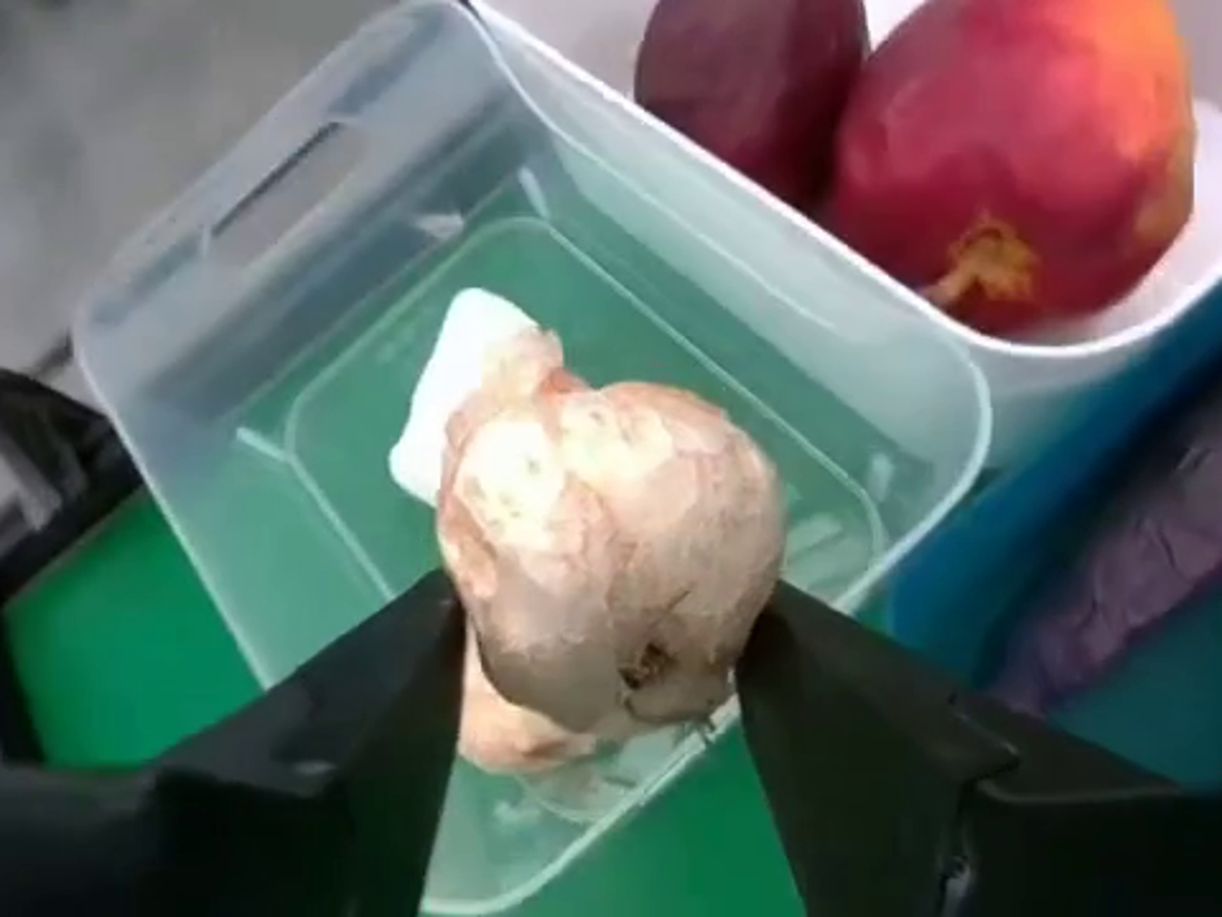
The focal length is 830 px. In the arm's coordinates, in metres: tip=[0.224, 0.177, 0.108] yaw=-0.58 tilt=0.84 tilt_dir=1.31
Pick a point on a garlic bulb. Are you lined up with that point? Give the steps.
Garlic bulb: pixel (604, 574)
Going straight down, the gripper lands at: (605, 611)
Error right in the image ≈ 0.007 m
Error up in the image ≈ -0.003 m
Image right, in the arm's axes = (cos(yaw), sin(yaw)) = (cos(-0.58), sin(-0.58)) = (0.836, -0.548)
Image up, in the arm's axes = (-sin(yaw), cos(yaw)) = (0.548, 0.836)
Move = error right · image right + error up · image up = 0.007 · (0.836, -0.548) + (-0.003) · (0.548, 0.836) = (0.004, -0.006) m
Target = tip + move = (0.224, 0.177) + (0.004, -0.006) = (0.228, 0.171) m
Distance to move = √(0.004² + (-0.006)²) = 0.007 m
Lined up (within 0.02 m)? 0.007 < 0.02, so yes
